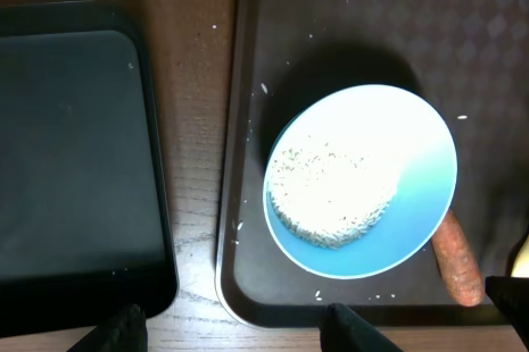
### Current distance from fingertips to the brown tray near (484, 48), in inches? Digits only.
10.5

### What is the distance that the fingertips are from the black tray near (18, 233), in inches? Digits only.
8.3

